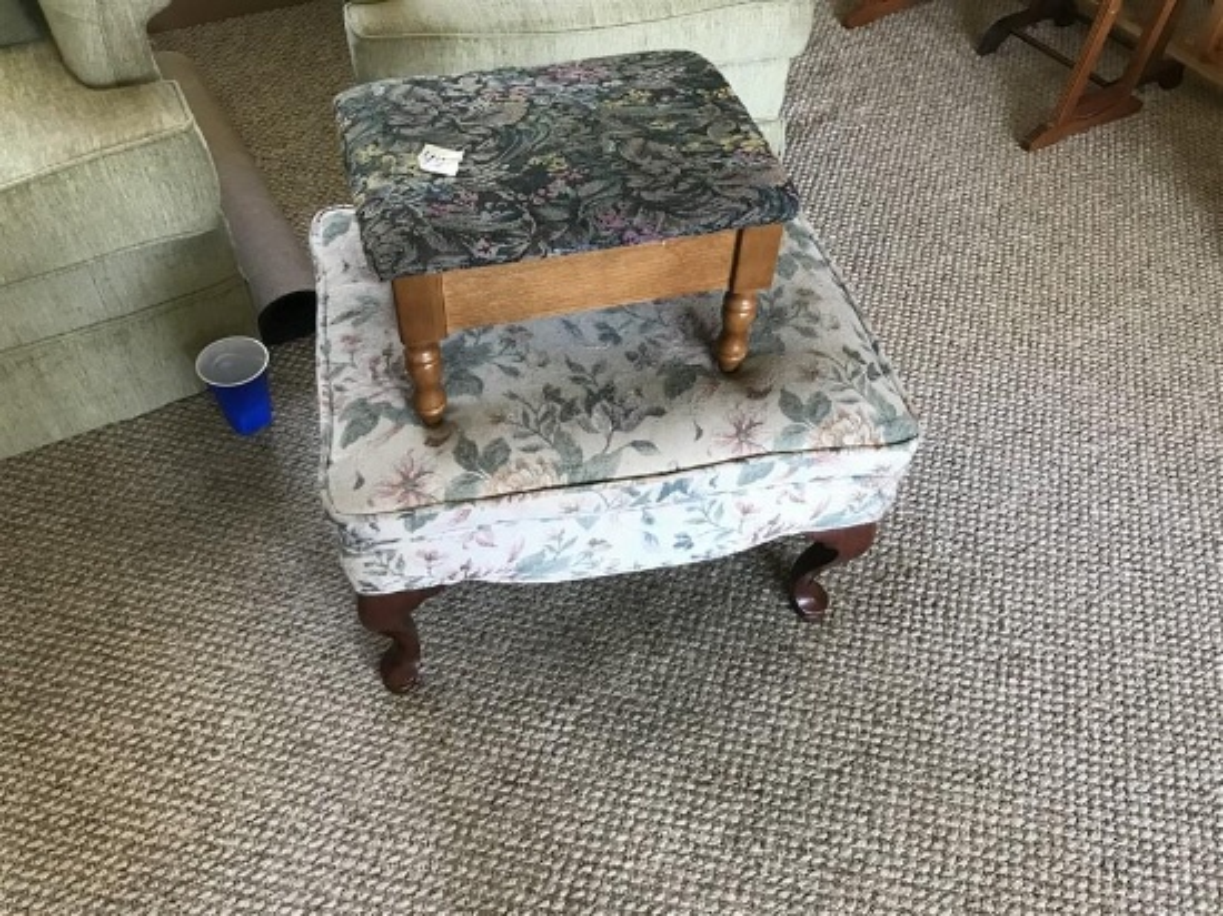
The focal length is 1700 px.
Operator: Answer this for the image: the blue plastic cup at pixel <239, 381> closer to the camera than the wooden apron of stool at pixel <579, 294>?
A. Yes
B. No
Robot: B
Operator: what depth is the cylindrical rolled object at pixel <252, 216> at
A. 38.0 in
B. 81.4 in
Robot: B
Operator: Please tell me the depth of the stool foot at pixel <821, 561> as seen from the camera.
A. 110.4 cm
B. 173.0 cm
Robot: B
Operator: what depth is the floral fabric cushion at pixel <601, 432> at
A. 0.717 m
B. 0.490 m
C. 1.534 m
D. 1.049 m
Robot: C
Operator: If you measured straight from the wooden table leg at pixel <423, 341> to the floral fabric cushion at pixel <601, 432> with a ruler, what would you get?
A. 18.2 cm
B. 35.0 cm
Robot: A
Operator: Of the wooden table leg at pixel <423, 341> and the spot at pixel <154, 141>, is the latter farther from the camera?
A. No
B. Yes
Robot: B
